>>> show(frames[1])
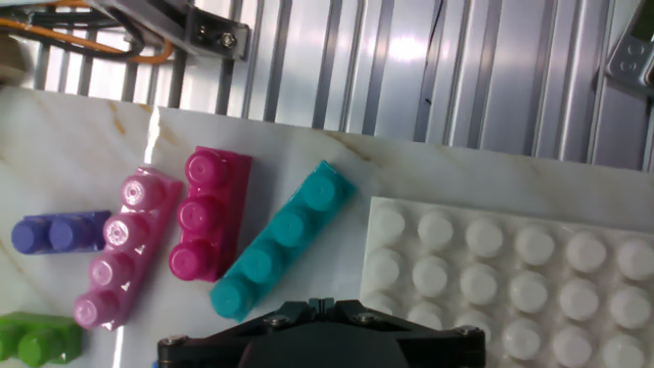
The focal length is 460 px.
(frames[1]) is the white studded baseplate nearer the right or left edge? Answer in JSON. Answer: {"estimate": "right"}
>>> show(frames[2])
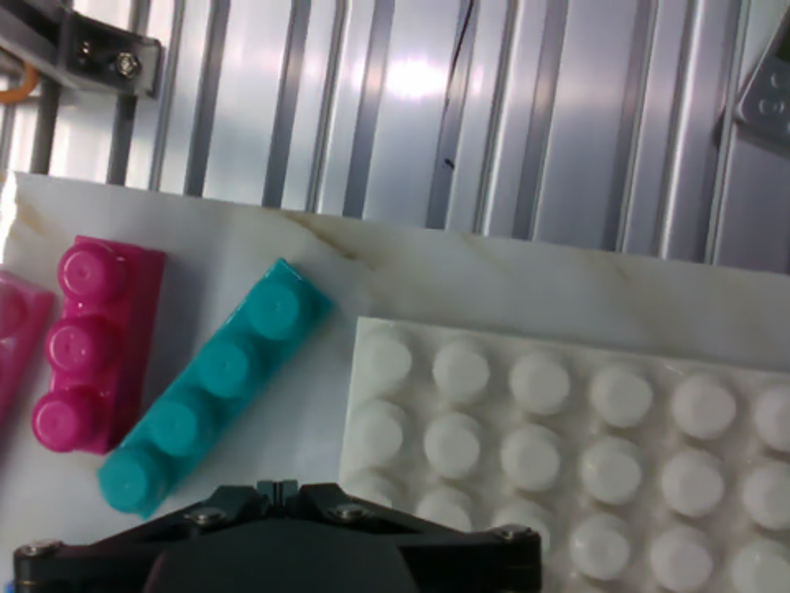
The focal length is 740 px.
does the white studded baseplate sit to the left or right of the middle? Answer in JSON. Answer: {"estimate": "right"}
